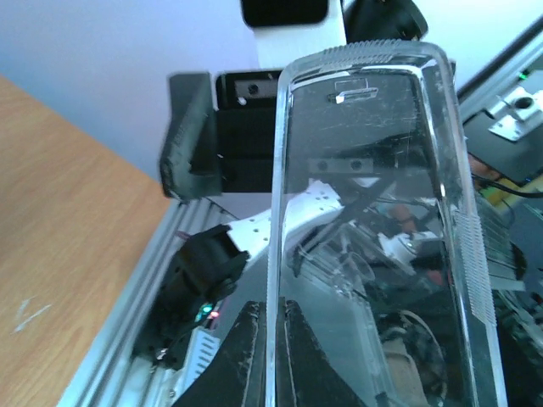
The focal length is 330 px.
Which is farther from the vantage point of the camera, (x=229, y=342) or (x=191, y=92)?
(x=191, y=92)

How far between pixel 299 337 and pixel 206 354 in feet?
1.53

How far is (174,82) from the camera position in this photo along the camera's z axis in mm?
156

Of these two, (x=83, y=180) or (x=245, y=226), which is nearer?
(x=245, y=226)

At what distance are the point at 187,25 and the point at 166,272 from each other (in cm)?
43.5

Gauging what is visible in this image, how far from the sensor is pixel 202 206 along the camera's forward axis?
0.75m

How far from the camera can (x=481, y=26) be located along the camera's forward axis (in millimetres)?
599

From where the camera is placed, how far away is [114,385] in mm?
373

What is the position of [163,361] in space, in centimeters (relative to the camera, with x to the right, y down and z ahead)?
(-13.4, 20.4, 41.9)

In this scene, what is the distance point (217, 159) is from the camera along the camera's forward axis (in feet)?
0.59

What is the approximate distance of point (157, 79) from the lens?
2.091 ft

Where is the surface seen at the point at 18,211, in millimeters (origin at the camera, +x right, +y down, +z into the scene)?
(-335, 14, 439)

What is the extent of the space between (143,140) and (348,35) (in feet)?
1.86

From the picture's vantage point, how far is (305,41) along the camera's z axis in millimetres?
171

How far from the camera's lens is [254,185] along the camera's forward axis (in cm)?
19.4

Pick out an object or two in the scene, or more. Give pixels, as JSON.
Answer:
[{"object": "cover", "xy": [365, 237]}]

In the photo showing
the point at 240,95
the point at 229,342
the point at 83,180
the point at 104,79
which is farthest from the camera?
the point at 104,79

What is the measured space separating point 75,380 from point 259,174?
1.087 ft
